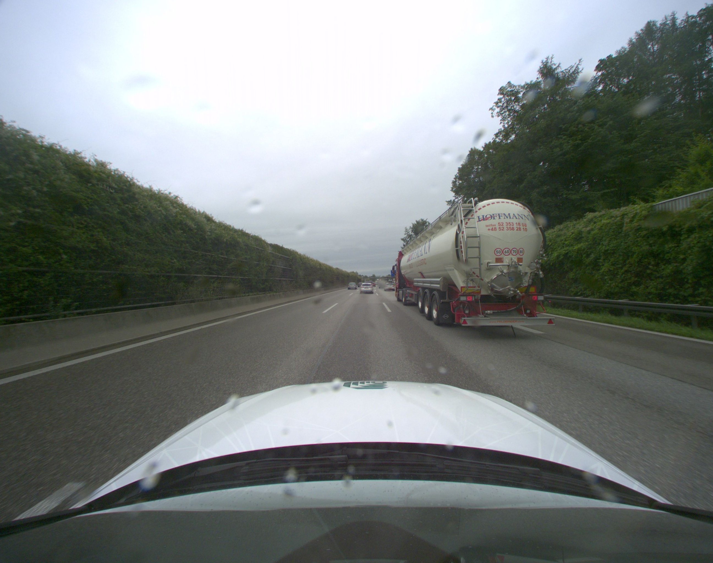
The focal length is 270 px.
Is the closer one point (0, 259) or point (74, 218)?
point (0, 259)

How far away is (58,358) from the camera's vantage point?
17.6ft

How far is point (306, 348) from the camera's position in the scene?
631 centimetres

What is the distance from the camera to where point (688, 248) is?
344 inches

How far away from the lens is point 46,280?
5.94 m

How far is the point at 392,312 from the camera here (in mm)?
13289

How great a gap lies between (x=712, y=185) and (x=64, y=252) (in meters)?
19.3

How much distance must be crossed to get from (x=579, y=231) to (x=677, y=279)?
4444mm

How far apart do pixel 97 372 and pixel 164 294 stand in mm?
5798

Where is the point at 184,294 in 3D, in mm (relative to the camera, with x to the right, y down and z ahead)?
(-6961, 581, 10520)

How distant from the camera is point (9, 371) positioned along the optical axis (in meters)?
4.65

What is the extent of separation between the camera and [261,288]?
18292 millimetres

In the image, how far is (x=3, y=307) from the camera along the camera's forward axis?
17.7 ft

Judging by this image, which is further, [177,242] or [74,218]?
[177,242]

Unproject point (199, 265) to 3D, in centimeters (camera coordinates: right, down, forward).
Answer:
(-712, -62, 1168)

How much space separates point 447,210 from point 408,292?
8.47 m

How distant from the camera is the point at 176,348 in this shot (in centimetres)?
637

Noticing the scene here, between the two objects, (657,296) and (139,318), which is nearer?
(139,318)

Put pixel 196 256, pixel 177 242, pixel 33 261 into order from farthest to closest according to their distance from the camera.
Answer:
pixel 196 256 > pixel 177 242 > pixel 33 261

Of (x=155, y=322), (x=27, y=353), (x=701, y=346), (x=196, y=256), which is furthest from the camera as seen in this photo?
(x=196, y=256)

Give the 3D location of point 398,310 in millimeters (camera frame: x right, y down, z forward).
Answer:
(1988, 1604, 14246)

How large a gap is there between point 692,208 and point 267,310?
1775cm

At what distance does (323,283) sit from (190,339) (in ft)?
112
